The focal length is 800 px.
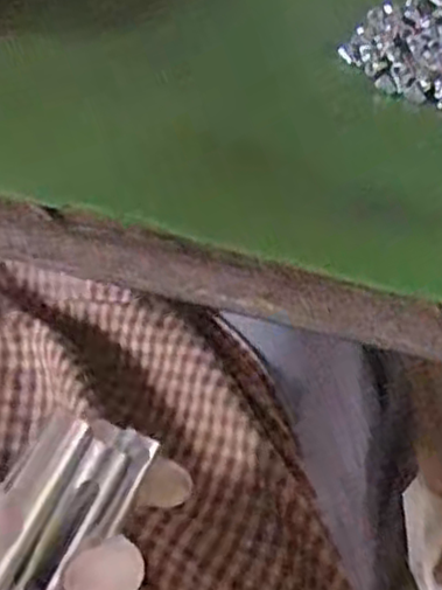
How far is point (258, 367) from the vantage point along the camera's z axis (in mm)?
421

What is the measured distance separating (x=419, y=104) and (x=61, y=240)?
176 mm

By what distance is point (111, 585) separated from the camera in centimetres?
30.3

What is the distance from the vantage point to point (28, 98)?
0.495 meters

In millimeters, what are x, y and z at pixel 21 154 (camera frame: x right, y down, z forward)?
(-131, -93, 541)

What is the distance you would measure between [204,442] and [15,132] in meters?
0.239

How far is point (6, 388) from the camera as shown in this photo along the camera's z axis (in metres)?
0.464

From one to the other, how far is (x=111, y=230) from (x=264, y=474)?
0.134m

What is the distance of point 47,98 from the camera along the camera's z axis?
1.632 feet

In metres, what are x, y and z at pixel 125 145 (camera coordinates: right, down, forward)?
(-0.069, -0.110, 0.589)

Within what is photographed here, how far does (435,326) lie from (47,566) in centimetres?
16.6

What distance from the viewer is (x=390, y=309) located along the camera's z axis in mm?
312

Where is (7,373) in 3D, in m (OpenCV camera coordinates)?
(-0.119, 0.043, 0.468)

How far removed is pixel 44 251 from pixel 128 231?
39mm

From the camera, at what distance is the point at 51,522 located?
0.962 ft

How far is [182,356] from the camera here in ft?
1.422

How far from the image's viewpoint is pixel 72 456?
0.299m
